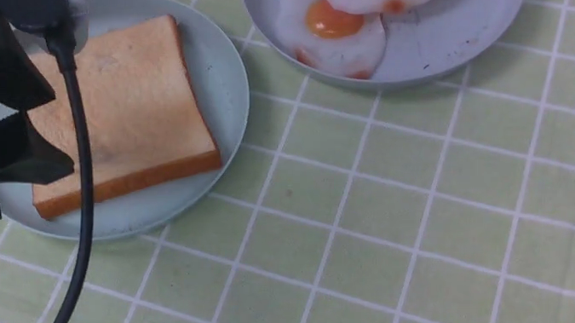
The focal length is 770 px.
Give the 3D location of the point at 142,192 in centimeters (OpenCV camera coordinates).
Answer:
(-8.9, 1.9, 47.2)

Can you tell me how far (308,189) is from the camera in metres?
0.473

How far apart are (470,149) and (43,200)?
26.0cm

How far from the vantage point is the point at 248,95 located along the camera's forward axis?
48.7 cm

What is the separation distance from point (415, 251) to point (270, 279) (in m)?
0.084

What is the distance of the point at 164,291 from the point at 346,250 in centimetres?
10.8

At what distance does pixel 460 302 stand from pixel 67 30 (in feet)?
0.833

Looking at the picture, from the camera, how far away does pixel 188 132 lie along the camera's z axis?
47.3 centimetres

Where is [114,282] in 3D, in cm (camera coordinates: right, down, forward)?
(-10.2, 7.1, 44.5)

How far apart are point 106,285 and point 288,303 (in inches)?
4.25

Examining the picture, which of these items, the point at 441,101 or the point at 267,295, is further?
the point at 441,101

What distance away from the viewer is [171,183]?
47.5cm

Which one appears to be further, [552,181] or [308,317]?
[552,181]

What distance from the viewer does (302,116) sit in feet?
1.643

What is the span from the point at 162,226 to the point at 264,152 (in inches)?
3.15

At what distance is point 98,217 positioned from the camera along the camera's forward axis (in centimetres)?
46.5

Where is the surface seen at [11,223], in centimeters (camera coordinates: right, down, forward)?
(-17.1, 3.8, 46.7)

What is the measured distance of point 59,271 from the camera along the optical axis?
0.450 metres

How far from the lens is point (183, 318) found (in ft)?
1.419

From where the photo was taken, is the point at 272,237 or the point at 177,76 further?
the point at 177,76

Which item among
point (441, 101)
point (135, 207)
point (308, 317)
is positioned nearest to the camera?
point (308, 317)

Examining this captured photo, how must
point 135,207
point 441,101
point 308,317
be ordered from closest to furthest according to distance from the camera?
1. point 308,317
2. point 135,207
3. point 441,101

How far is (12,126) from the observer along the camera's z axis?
37.3 cm
